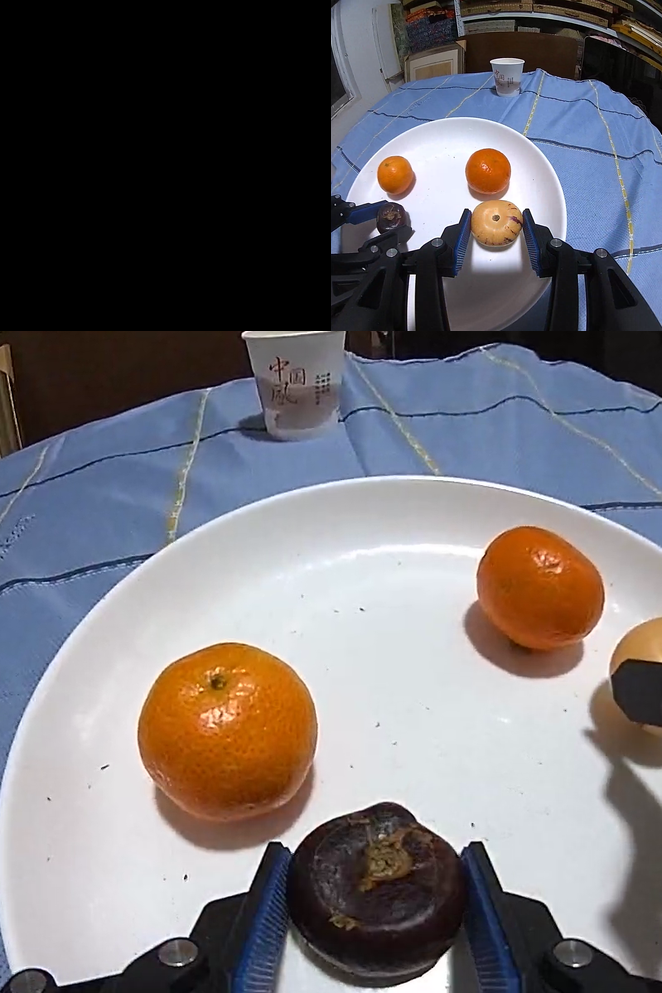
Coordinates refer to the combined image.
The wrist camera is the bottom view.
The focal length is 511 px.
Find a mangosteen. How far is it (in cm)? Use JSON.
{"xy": [377, 895], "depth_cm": 10.5}
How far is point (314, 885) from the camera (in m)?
0.11
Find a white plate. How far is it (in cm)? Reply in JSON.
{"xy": [381, 535], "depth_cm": 20.0}
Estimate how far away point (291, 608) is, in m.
0.19
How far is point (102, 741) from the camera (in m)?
0.14
